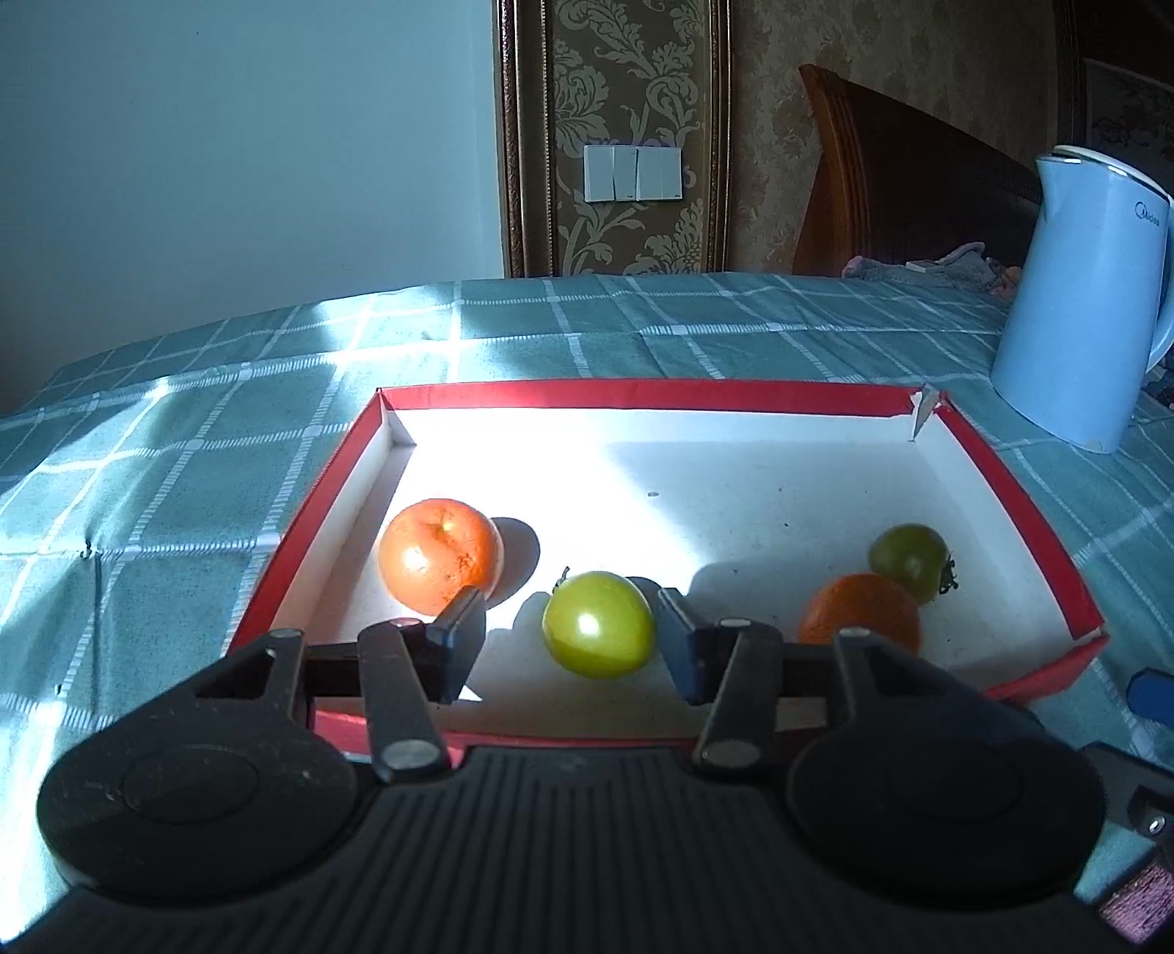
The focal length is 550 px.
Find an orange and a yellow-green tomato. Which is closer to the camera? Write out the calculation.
Orange: pixel (439, 553), depth ≈ 18.0 cm
Yellow-green tomato: pixel (599, 624), depth ≈ 13.9 cm
Comparison: 13.9 < 18.0
Answer: yellow-green tomato
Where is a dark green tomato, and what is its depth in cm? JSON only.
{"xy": [910, 561], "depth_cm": 17.8}
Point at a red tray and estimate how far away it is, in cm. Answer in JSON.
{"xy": [344, 470], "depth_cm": 23.3}
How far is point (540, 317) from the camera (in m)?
0.463
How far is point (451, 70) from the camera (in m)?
0.599
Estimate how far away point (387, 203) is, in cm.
68.2
